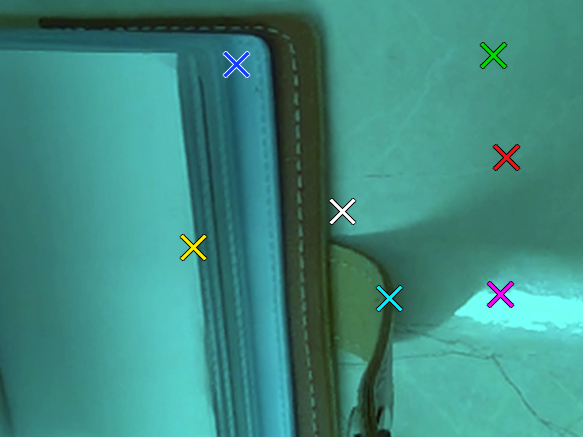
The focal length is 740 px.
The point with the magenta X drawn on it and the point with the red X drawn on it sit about 25 millimeters from each other.
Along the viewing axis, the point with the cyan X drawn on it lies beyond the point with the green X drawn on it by 20 millimeters.
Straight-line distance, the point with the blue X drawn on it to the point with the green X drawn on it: 42 millimeters.
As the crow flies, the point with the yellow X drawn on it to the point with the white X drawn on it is 28 millimeters.
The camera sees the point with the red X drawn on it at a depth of 117 millimeters.
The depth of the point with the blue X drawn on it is 123 millimeters.
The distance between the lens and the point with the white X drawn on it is 134 millimeters.
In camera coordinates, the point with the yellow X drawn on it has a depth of 125 millimeters.
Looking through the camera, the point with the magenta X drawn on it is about 125 millimeters away.
